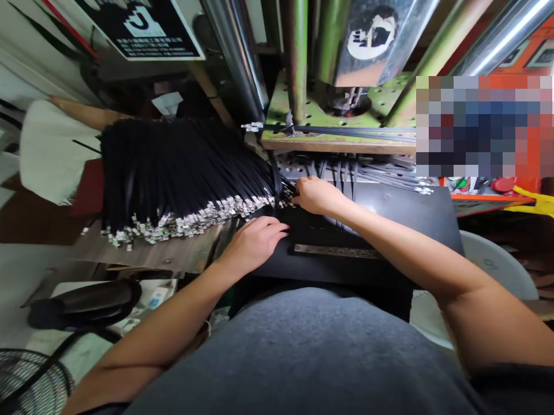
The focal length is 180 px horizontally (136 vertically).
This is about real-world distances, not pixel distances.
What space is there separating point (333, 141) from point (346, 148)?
27 millimetres

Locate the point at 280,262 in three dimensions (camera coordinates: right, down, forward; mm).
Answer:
(8, 131, 325)

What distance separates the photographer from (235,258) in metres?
0.268

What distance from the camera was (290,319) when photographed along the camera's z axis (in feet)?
0.685

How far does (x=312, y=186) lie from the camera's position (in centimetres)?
28.8

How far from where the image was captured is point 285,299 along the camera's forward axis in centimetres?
25.2

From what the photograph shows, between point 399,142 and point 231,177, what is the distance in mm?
289

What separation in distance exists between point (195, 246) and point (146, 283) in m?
0.701

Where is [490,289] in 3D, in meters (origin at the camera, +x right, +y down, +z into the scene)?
(0.229, 0.116, 0.172)

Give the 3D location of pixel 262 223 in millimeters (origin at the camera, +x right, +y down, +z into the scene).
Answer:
(-23, 35, 300)

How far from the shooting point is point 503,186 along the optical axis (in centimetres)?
35.5

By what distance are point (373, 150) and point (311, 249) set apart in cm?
24.1

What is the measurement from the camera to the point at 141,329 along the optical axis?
0.252 metres

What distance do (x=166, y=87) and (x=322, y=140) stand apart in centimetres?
103.2

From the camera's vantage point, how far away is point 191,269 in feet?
1.107

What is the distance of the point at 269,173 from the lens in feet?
1.220

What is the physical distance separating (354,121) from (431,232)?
30.0cm

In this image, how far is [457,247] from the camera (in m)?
0.301
